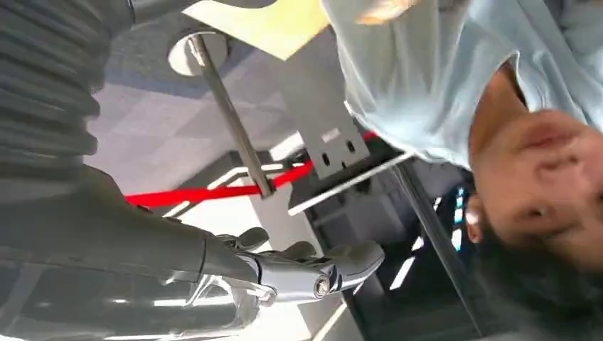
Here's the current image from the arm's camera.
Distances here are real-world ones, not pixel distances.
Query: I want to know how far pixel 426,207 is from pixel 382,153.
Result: About 7.3 feet apart.
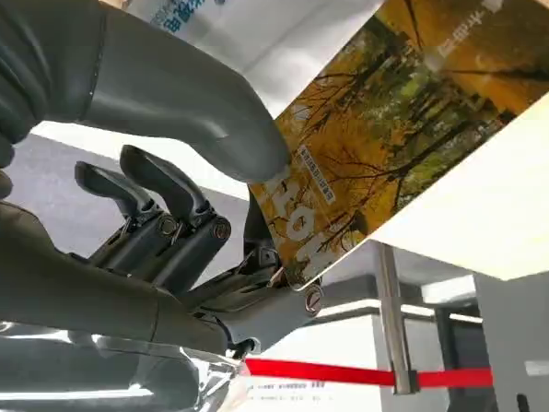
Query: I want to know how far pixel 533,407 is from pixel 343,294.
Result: About 6.5 feet apart.
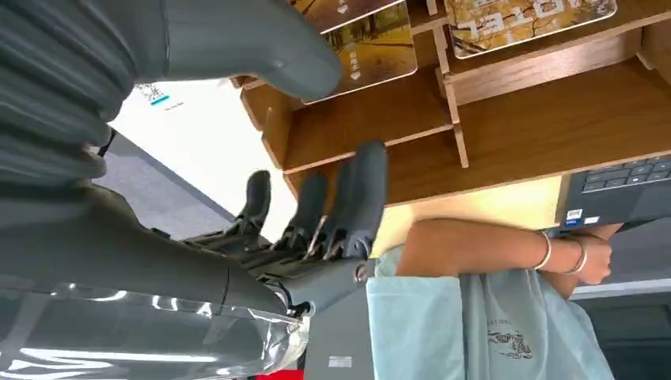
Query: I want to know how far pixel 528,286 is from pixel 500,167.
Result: About 1.4 feet apart.
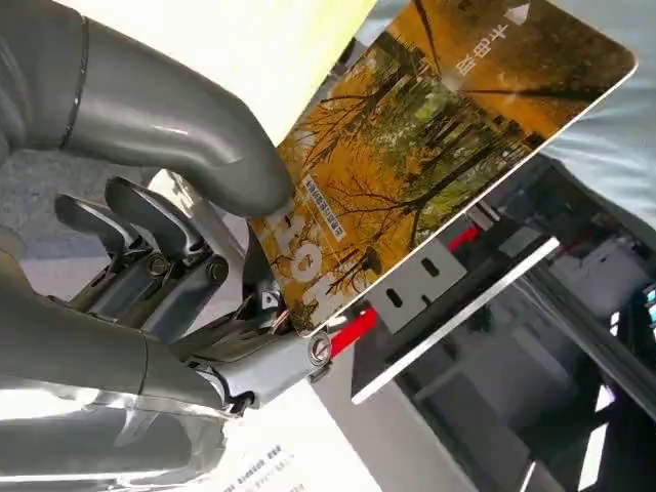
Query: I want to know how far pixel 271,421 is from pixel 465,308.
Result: About 7.4 feet apart.
